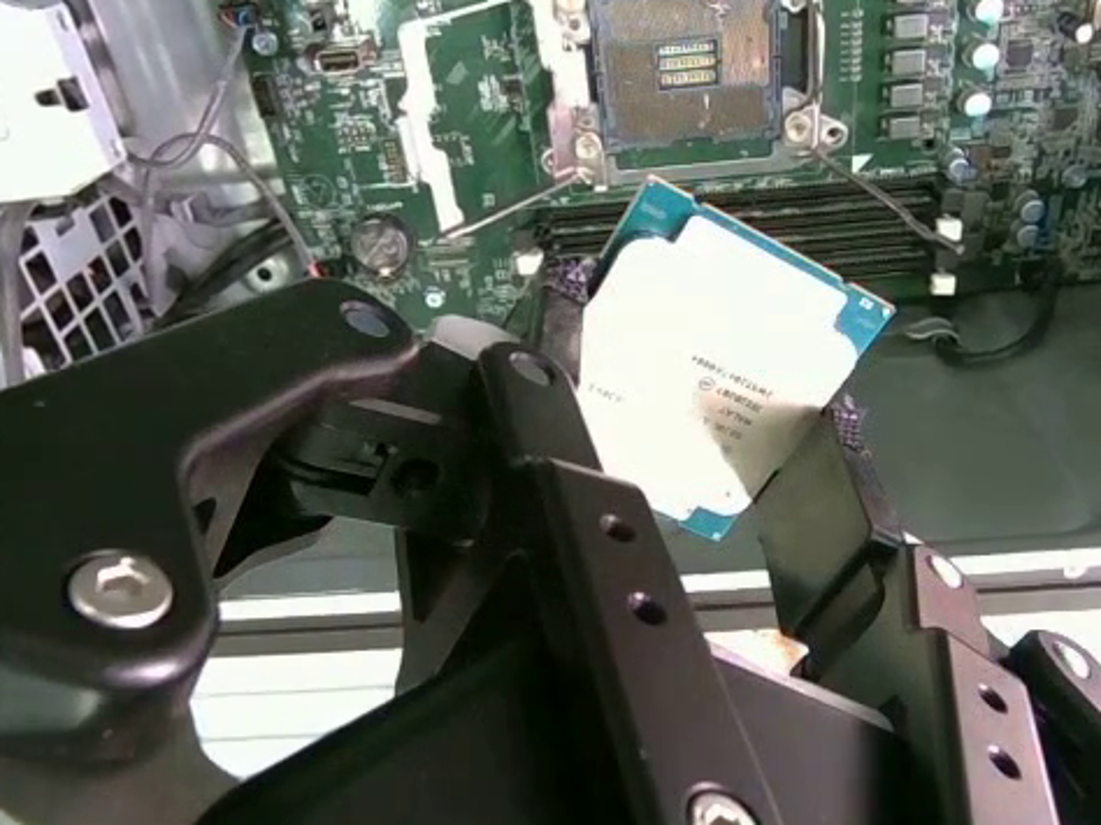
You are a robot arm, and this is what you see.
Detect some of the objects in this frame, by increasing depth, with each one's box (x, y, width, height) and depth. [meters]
- black cable: [931, 260, 131, 110]; 0.316 m
- black RAM slot: [832, 258, 99, 42]; 0.333 m
- black cable: [156, 221, 137, 109]; 0.345 m

